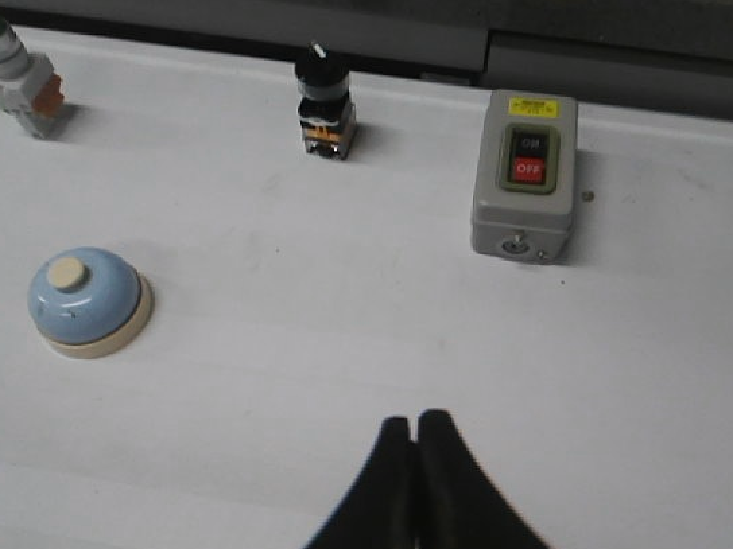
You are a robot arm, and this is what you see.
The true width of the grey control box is 56 millimetres.
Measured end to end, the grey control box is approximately 108 millimetres.
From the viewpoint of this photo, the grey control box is 391 millimetres away.
